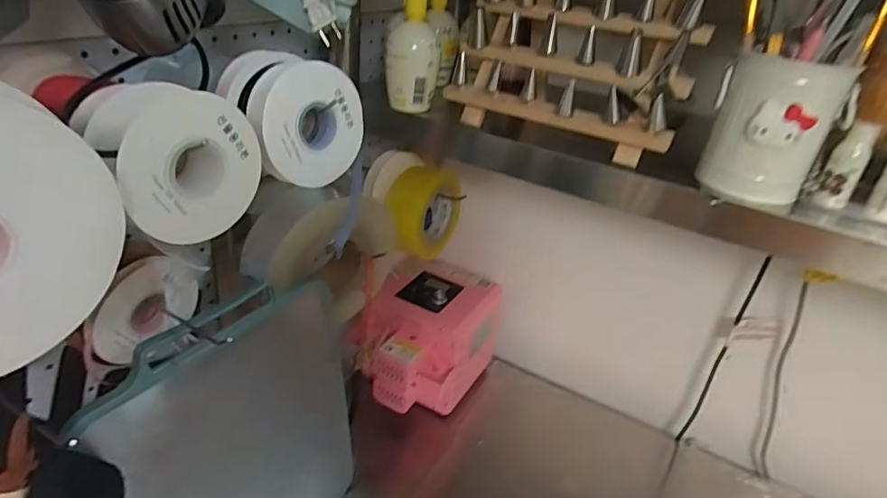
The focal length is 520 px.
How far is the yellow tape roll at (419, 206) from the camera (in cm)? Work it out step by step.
Endpoints: (424, 165), (424, 259)
Real span: about 13.4 cm
Apparent span = 259 - 165 = 94 px
Depth = focal length * real span / apparent span = 520 * 13.4 / 94 = 74.1 cm
